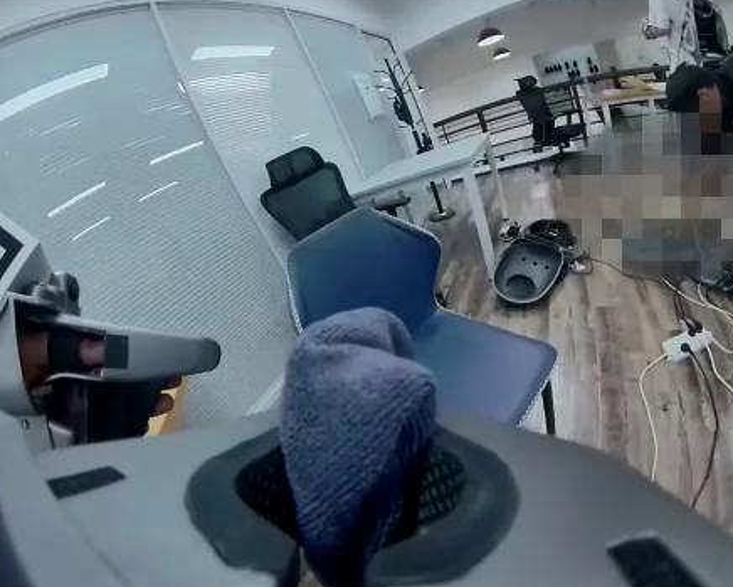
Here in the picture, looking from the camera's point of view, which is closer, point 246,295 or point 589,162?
point 246,295

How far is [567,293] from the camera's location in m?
1.07

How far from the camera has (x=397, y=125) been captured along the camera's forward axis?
2346 mm

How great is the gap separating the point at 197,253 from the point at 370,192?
39.32 inches

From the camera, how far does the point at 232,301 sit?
1.18 m

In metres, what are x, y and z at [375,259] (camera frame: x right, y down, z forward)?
(0.024, -0.086, 0.650)

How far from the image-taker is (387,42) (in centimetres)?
239.0

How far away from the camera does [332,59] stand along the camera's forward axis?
1616mm

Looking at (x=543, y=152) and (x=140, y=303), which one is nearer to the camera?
(x=140, y=303)

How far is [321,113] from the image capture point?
61.57 inches

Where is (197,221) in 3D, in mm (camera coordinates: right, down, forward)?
(-788, -323, 1021)

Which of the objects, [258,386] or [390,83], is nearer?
[258,386]

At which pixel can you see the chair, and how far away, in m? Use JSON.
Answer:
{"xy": [456, 340], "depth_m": 0.651}

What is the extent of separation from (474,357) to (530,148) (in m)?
3.54

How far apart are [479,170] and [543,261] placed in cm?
266.2

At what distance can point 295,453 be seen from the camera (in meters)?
0.07

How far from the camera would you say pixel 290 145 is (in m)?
1.38

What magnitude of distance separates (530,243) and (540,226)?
9.23 inches

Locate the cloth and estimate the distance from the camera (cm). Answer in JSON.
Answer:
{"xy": [353, 443], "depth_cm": 6.6}
